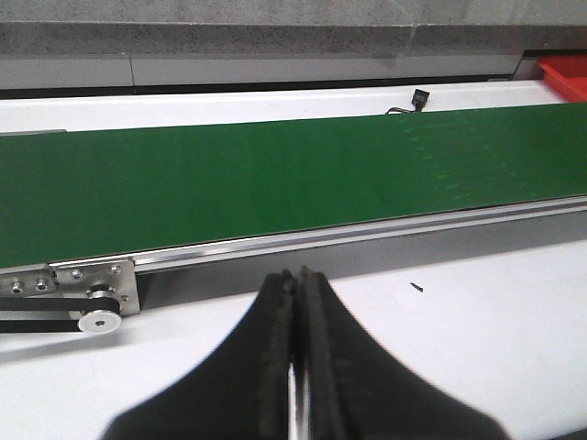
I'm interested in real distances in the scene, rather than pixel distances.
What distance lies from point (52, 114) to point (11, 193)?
0.223 meters

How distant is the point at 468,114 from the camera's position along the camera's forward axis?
1.677 feet

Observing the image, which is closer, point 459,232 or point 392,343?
point 392,343

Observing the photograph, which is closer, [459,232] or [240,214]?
[240,214]

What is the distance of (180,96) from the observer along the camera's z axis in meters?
0.595

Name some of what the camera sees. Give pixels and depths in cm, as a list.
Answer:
- belt [275,174]: 39.9 cm

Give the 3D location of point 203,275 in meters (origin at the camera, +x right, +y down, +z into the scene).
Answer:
(-0.080, 0.067, 0.397)

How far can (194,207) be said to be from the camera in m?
0.357

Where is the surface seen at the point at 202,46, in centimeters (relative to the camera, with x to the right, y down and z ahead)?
(-11.4, -19.0, 56.1)

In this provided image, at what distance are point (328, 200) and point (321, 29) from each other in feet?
0.989

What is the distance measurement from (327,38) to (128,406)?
1.586ft

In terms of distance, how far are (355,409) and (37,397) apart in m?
0.324

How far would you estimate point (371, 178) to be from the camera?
0.409m

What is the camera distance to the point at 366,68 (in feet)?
2.166

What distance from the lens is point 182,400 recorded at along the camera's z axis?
0.062m

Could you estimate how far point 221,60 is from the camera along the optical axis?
593 mm

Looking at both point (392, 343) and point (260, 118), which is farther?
point (260, 118)

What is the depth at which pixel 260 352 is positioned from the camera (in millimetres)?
78
